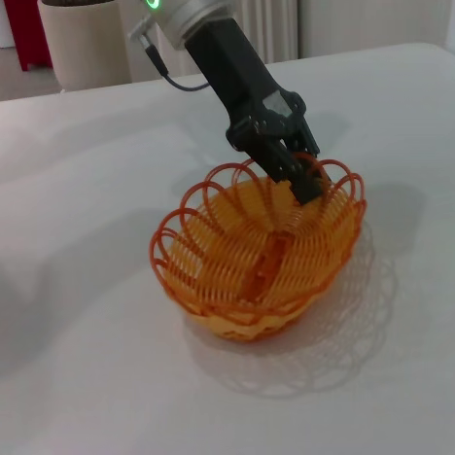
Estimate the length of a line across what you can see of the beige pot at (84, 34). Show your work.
Actual span ~ 27.7 cm
Edge pixels: (48, 45), (122, 32)
Apparent span = sqrt((122 - 48)**2 + (45 - 32)**2) = 75 px
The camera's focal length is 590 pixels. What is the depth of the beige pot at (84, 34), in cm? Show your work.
Depth = focal length * actual span / apparent span = 590 * 27.7 / 75 = 217.9 cm
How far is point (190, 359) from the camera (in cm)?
33.9
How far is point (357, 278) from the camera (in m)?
0.39
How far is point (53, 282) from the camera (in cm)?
40.8
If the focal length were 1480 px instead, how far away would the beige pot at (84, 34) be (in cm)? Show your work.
Depth = focal length * actual span / apparent span = 1480 * 27.7 / 75 = 546.6 cm
